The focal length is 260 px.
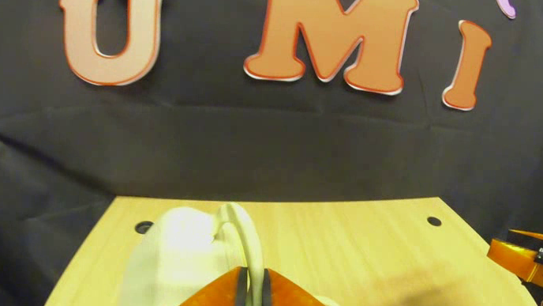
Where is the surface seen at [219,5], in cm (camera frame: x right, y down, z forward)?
(-10.0, -34.4, 42.5)

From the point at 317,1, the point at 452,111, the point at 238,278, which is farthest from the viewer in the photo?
the point at 452,111

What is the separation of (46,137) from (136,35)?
0.418 m

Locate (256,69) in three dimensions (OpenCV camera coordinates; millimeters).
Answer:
(-29, -204, 514)

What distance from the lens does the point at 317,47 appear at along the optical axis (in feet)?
1.639

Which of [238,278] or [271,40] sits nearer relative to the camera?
[238,278]

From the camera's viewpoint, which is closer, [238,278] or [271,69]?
[238,278]

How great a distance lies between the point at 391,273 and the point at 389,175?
0.345 metres

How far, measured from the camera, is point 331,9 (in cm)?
44.7

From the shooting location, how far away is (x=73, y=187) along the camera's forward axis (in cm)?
63.7

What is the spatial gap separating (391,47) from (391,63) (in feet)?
0.157

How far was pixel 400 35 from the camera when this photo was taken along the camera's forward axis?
48.7cm

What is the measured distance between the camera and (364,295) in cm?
46.4

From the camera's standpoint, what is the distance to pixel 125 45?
0.435 meters

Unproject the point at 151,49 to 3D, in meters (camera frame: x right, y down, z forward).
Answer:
(-0.246, -0.253, 0.449)

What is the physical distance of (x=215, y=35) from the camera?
0.463 meters

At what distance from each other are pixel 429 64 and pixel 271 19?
418mm

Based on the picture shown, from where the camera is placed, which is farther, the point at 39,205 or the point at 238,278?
the point at 39,205

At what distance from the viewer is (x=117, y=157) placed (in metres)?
0.579

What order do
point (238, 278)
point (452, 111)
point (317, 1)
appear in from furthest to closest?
point (452, 111) → point (317, 1) → point (238, 278)

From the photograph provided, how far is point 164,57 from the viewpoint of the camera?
468 mm

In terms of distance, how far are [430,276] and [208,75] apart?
78.6cm

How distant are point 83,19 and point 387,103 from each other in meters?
0.776
